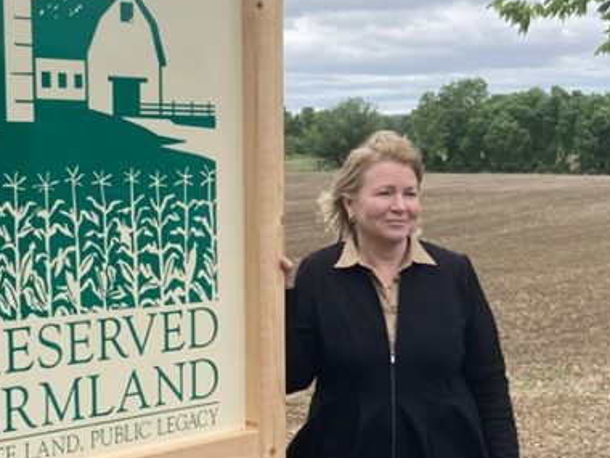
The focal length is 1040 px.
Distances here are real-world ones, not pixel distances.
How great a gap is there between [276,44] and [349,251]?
0.67m

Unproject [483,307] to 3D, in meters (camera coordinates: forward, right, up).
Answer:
(3.17, 0.53, -0.23)

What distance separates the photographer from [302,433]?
10.4ft

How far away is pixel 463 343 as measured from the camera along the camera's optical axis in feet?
10.2

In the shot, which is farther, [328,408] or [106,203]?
[328,408]

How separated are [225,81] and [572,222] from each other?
38587 mm

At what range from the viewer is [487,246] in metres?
32.3

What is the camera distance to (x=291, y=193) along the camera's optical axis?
53.3 metres

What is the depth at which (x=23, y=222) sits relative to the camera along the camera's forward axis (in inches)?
93.8

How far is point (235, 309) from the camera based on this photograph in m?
2.86

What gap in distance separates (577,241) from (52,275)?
3192 centimetres

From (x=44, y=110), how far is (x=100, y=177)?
9.0 inches

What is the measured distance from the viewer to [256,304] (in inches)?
113

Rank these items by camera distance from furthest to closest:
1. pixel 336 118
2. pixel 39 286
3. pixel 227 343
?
1. pixel 336 118
2. pixel 227 343
3. pixel 39 286

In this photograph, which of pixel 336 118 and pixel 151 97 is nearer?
pixel 151 97

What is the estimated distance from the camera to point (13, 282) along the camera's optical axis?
2.37 m

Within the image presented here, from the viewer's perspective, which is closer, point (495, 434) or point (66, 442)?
point (66, 442)

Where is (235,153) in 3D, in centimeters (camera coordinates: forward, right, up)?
(283, -19, 21)

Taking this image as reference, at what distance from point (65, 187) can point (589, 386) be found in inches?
464

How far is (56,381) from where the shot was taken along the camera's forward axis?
2478 millimetres

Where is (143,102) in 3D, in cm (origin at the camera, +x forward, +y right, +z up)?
(260, -41, 32)

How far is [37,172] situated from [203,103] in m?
0.53

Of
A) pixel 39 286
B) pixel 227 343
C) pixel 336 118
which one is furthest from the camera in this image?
pixel 336 118
